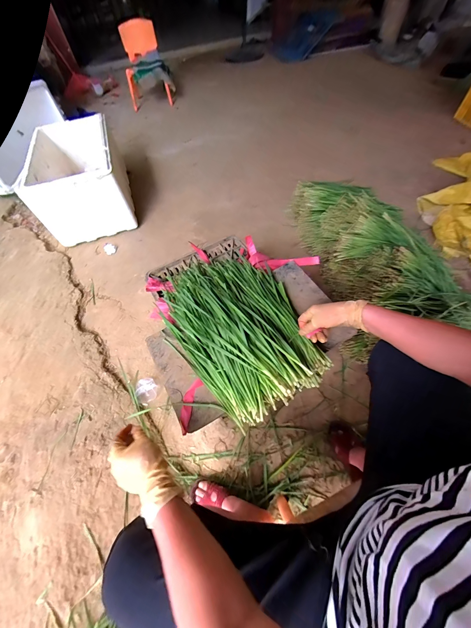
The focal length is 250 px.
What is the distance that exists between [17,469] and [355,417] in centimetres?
96.8

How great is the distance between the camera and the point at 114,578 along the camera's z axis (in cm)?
33.0

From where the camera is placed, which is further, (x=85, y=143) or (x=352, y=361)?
(x=85, y=143)

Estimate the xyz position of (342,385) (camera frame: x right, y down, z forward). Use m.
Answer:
(0.349, 0.234, 0.802)

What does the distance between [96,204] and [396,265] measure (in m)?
1.207

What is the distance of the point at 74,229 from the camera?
116.4 cm

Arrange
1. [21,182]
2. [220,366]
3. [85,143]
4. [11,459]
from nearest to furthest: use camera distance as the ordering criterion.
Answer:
[220,366], [11,459], [21,182], [85,143]

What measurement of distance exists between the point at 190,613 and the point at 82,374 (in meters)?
0.763

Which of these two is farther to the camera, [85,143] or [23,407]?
[85,143]

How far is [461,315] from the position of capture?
748mm

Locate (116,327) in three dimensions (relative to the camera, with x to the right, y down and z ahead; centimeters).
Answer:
(-46.5, 5.1, 96.4)

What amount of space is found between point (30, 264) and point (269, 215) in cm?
128.5

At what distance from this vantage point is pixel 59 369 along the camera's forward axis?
33.05 inches

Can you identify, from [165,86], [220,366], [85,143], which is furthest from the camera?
[165,86]

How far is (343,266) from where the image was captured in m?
0.845

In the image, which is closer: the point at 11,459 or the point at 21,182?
the point at 11,459

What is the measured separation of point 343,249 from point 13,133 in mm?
2219

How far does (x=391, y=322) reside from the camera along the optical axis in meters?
0.414

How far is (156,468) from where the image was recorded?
364 millimetres

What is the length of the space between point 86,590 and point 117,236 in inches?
48.45

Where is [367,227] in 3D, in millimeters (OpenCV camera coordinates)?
(389, -255, 723)

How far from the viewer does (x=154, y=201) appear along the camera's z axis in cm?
137.4

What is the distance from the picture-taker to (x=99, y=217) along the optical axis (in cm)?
115.3
